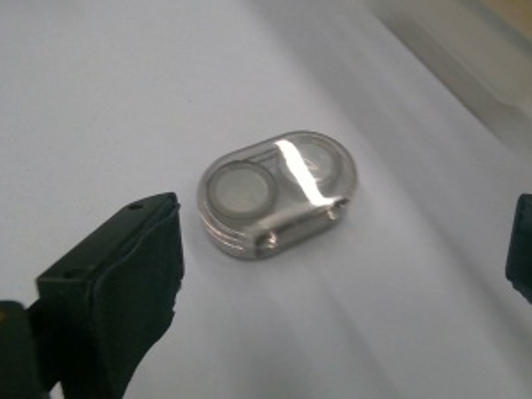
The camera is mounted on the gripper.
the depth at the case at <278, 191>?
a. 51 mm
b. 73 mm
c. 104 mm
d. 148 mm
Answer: d. 148 mm
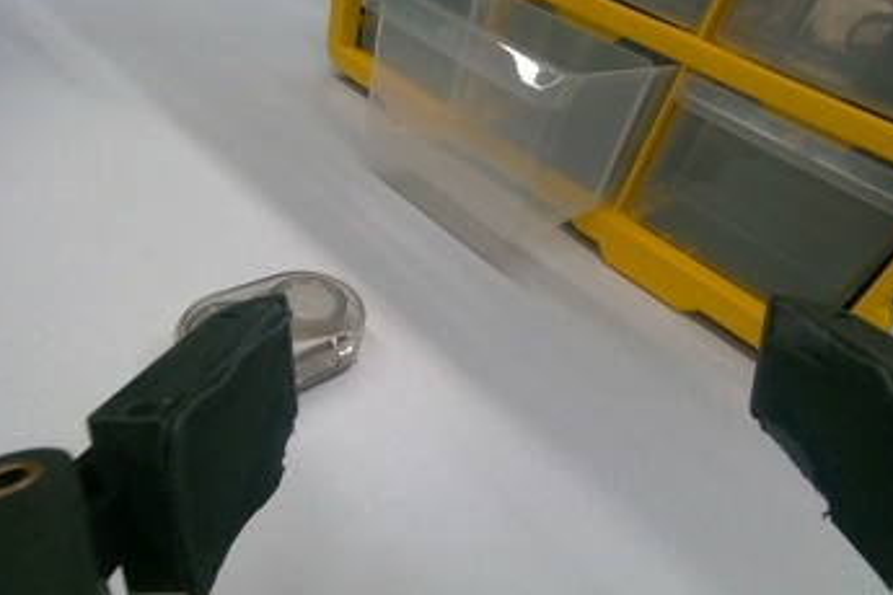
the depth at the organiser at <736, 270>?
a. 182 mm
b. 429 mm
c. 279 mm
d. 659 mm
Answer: c. 279 mm
